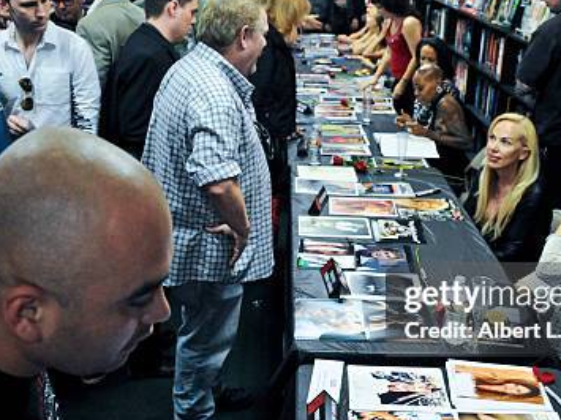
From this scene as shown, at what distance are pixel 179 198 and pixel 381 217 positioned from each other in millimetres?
961

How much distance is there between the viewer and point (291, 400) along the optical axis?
225cm

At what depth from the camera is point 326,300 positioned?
2279mm

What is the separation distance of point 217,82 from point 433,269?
938 millimetres

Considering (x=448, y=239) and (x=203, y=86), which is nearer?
(x=203, y=86)

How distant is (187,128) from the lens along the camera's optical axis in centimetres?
221

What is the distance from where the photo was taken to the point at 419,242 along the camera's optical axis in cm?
273

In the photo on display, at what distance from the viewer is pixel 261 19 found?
2.32m

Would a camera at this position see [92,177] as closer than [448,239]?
Yes

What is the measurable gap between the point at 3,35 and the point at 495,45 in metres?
4.17

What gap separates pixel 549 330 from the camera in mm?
2401

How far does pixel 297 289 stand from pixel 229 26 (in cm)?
85

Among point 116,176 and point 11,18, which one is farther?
point 11,18

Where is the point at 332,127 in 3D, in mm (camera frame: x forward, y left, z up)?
(4337, -307, 488)

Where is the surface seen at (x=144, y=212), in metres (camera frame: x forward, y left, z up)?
(0.85, 0.15, 0.00)

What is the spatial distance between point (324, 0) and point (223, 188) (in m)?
7.54

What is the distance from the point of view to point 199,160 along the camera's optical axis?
7.10 ft

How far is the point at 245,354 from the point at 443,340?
4.89ft

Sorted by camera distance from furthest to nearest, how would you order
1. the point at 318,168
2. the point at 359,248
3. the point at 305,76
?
the point at 305,76 > the point at 318,168 > the point at 359,248

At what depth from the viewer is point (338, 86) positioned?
558 centimetres

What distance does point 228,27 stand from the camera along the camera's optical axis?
7.44 ft

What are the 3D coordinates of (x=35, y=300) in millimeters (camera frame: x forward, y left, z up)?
(803, 263, -98)

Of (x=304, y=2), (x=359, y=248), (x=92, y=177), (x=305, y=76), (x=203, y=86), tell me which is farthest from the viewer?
(x=305, y=76)
